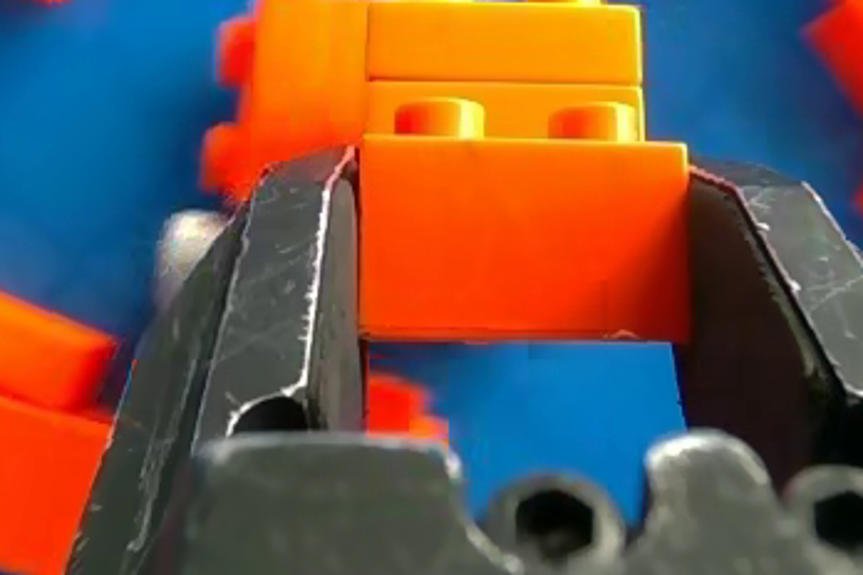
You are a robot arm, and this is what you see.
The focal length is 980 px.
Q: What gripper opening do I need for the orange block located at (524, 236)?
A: 1.9 centimeters
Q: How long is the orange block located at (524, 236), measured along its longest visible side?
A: 3.1 centimeters
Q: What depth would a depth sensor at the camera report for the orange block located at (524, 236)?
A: 9.4 centimeters
